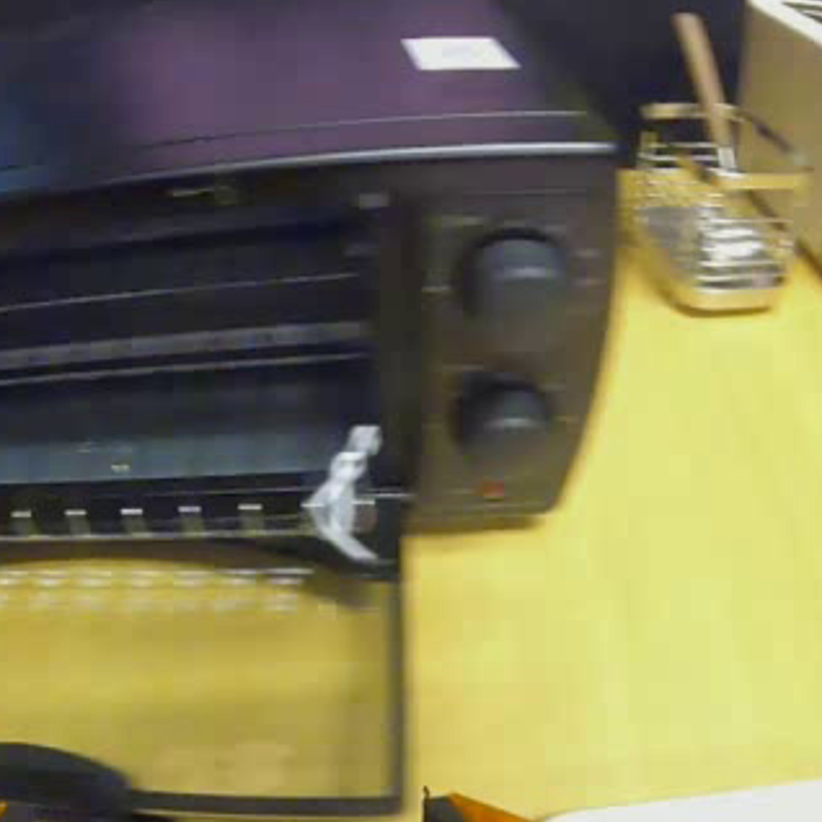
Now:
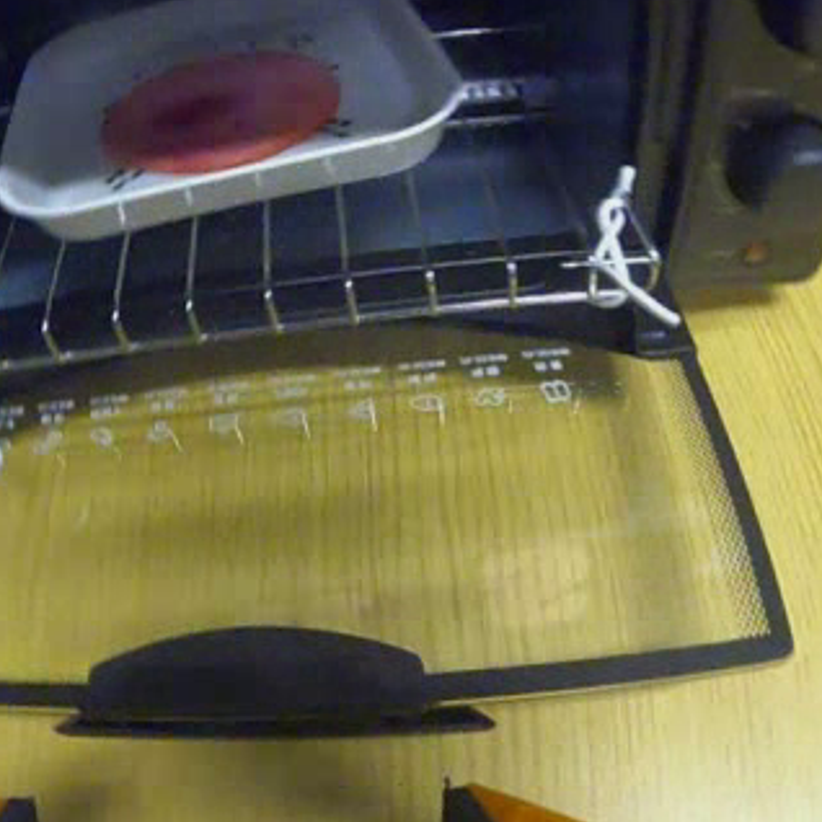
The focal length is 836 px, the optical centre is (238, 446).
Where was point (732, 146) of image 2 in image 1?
[451, 409]
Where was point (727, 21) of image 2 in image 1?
[434, 310]
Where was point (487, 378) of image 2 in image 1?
[243, 585]
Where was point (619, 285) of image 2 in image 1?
[332, 526]
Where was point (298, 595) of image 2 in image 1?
[88, 729]
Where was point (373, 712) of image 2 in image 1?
[124, 820]
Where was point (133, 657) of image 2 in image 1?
out of view
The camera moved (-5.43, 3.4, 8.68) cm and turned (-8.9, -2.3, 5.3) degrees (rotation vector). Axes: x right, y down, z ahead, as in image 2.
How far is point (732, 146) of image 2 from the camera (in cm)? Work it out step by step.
Match in image 1: (451, 409)
Lens distortion: too large to triangulate
Estimated depth ≈ 18.5 cm
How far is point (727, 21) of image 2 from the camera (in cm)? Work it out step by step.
Match in image 1: (434, 310)
Lens distortion: too large to triangulate
Estimated depth ≈ 14.9 cm
